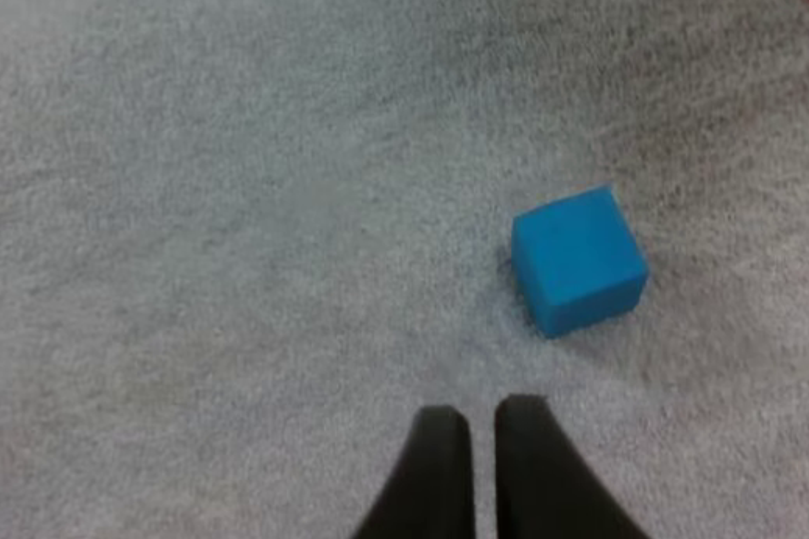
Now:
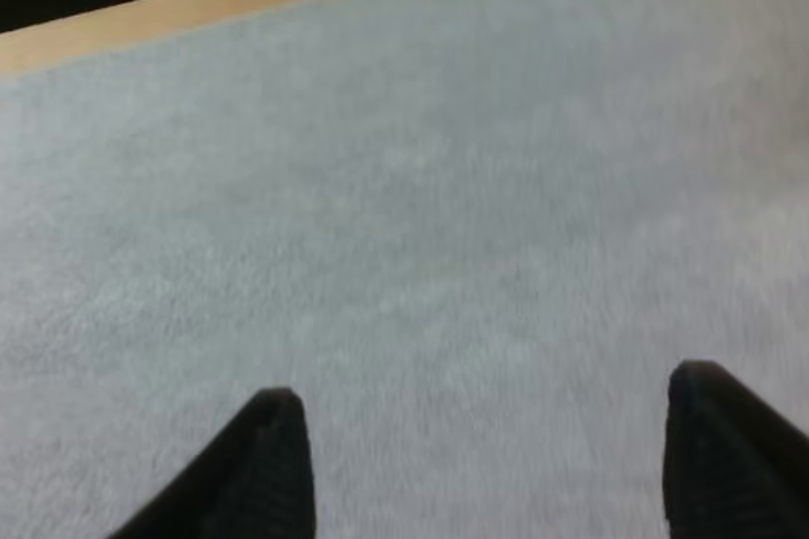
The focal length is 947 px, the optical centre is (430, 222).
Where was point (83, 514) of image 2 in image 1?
[7, 98]
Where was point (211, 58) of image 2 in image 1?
out of view
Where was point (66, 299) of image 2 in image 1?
out of view
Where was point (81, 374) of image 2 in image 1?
out of view
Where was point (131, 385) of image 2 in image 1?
out of view
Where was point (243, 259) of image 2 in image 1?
out of view
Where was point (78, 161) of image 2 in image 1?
out of view
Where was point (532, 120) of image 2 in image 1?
out of view
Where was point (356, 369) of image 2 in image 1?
out of view
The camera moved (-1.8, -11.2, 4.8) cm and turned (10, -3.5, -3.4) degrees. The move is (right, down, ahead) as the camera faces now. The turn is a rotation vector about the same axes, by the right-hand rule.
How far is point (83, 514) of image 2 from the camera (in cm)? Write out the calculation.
In image 1: (7, 98)
Lens distortion: small
Corrected for the turn = (7, 98) rotated by (-10, 3.5, 3.4) degrees = (81, 243)
Disparity in y = 243 - 514 = -271 px
Pixels from centre = 243 - 222 = 21 px
Depth = (focal length * move down - pixels from centre * move ahead) / disparity = (947 * (-11.2) - 21 * 4.8) / (-271) = (-10606.4 - 100.8) / (-271) = -10707.2 / (-271) = 39.5 cm
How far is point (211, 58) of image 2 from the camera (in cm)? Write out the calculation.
In image 1: out of view, so can't triangulate
Estimated depth: about 54.4 cm
